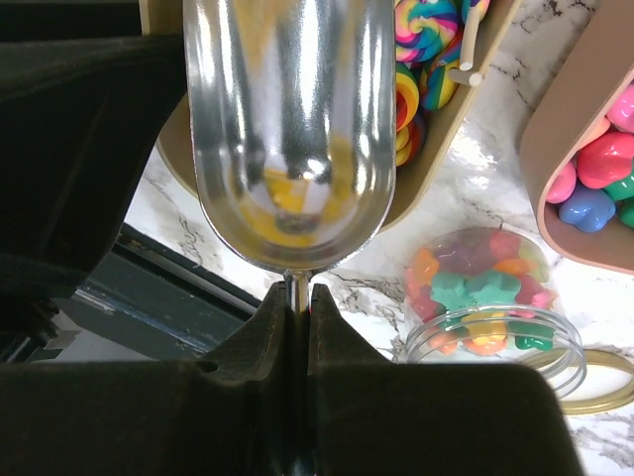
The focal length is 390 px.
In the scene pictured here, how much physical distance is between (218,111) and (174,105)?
0.088 ft

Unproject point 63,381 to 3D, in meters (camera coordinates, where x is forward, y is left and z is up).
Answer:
(0.034, 0.022, -0.012)

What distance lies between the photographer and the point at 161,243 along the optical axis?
0.25 m

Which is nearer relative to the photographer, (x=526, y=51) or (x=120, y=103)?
(x=120, y=103)

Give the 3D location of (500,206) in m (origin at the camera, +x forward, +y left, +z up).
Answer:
(0.195, -0.091, 0.017)

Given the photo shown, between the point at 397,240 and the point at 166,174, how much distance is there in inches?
5.22

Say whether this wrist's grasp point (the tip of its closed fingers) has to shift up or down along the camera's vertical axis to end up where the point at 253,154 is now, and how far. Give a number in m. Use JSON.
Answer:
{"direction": "up", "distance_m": 0.044}

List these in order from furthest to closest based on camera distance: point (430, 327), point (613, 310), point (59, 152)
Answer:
point (613, 310) > point (430, 327) > point (59, 152)

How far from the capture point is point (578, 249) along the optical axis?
0.514ft

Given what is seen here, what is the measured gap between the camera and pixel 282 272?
0.11 metres

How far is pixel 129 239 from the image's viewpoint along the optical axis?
0.26 meters

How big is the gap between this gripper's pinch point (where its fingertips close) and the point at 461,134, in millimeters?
98

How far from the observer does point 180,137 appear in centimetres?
15.0

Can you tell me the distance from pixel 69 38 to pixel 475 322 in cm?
20.1

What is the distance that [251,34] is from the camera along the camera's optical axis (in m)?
0.10

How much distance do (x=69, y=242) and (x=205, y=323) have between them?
21.8cm

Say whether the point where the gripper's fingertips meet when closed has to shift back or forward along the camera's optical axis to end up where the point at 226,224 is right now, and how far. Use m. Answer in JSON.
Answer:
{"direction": "back", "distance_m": 0.036}

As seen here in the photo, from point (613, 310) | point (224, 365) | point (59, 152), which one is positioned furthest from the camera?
point (613, 310)

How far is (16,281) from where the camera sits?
0.306 ft

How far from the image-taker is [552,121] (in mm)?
133

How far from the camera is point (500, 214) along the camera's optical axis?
0.20 m

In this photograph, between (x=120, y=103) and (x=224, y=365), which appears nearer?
(x=224, y=365)

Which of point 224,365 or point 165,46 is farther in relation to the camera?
point 165,46

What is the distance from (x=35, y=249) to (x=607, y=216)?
0.20m

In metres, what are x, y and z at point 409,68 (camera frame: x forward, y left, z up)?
(0.135, -0.031, 0.060)

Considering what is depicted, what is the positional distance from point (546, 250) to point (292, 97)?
0.17 metres

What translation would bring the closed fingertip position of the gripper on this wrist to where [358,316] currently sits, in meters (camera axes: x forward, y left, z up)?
(0.131, -0.034, -0.035)
